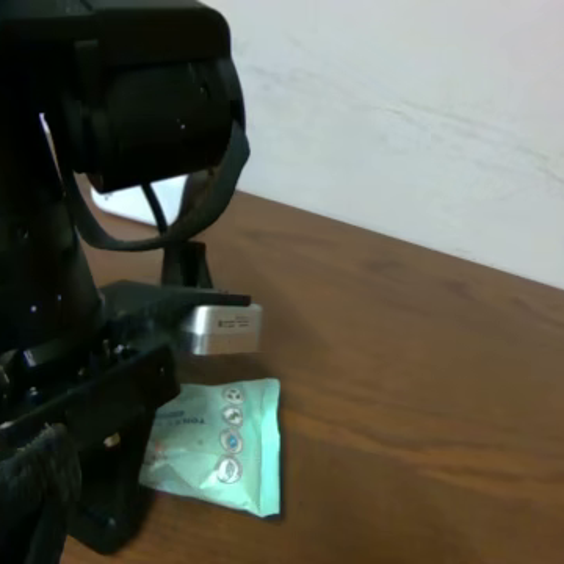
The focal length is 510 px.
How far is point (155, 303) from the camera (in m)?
0.224
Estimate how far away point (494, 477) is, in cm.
33.2
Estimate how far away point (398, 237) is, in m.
0.620
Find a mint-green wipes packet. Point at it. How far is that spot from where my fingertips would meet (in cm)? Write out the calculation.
Where the fingertips would meet: at (324, 466), depth ~ 9.5 cm
Mint-green wipes packet: at (213, 445), depth ~ 26.1 cm
Forward = object depth - fingertip depth = 26.1 - 9.5 = 16.6 cm
Right of the fingertips ~ -5.7 cm
Down from the fingertips ~ 5.0 cm
Distance = sqrt(forward**2 + right**2 + down**2) = sqrt(16.6**2 + (-5.7)**2 + 5.0**2) = 18.2 cm
